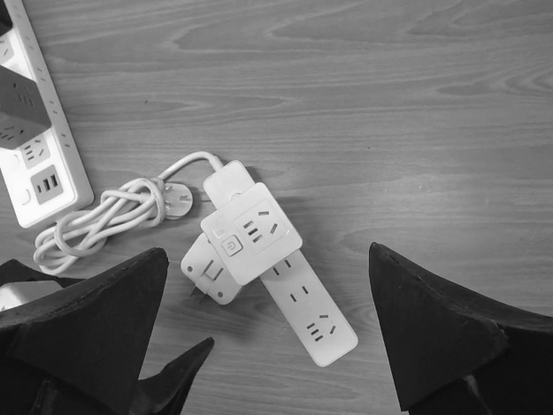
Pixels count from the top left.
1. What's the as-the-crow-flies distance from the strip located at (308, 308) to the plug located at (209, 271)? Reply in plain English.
The actual distance between the strip located at (308, 308) and the plug located at (209, 271) is close to 10.4 centimeters.
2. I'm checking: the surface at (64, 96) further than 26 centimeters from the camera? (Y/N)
Y.
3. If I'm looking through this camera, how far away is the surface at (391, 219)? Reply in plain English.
The estimated depth of the surface at (391, 219) from the camera is 32.7 centimeters.
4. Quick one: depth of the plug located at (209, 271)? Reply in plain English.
The depth at the plug located at (209, 271) is 34.3 centimeters.
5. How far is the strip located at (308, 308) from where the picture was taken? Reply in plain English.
From where the picture was taken, the strip located at (308, 308) is about 30.9 centimeters away.
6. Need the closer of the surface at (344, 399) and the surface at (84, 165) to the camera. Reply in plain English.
Of the surface at (344, 399) and the surface at (84, 165), the lower depth value goes to the surface at (344, 399).
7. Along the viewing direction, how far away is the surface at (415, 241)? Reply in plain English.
The surface at (415, 241) sits 32.2 centimeters from the camera.
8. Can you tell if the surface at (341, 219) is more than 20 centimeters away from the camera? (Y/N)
Y.
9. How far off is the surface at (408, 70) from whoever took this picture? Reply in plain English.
The distance from the camera to the surface at (408, 70) is 33.0 centimeters.
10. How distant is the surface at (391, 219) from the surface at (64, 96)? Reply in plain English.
The surface at (391, 219) lies at a distance from the surface at (64, 96) of about 38.8 centimeters.
